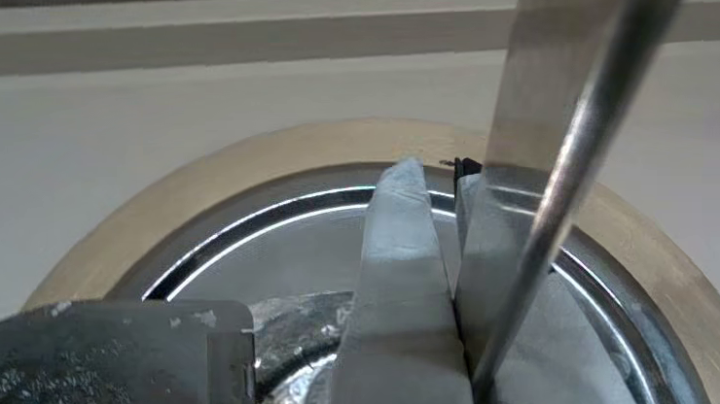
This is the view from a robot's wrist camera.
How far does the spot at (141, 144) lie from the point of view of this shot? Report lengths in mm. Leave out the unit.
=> 277
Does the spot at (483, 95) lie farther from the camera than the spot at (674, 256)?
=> Yes
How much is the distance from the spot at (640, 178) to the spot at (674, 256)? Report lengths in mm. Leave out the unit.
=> 39
